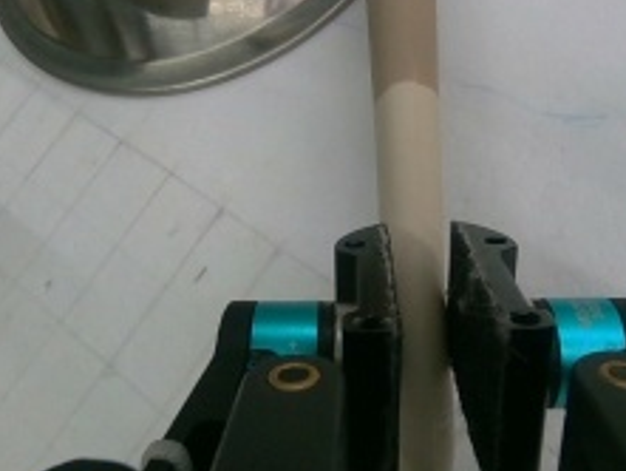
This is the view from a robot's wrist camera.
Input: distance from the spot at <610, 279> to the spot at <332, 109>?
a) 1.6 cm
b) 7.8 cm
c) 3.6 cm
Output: b
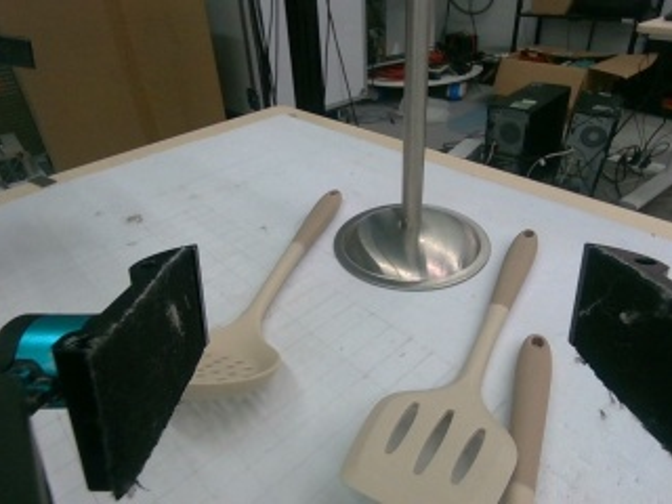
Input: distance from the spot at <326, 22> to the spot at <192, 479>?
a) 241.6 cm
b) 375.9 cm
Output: a
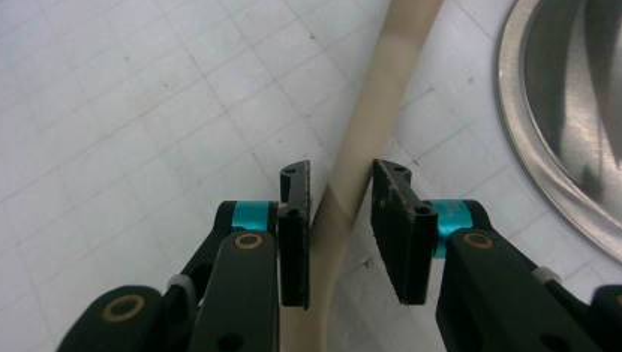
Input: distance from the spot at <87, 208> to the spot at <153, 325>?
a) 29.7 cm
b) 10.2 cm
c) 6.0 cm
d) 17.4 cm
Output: b
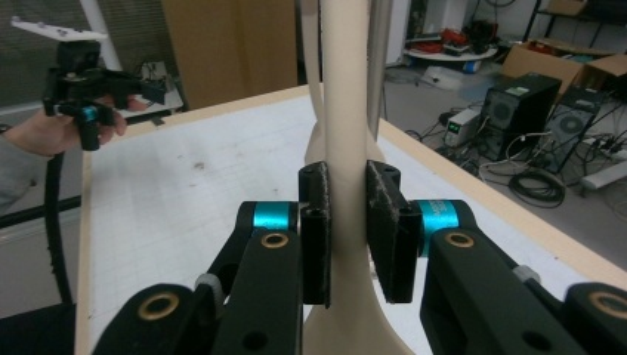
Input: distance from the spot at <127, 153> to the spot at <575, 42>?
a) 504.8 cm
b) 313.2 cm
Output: b
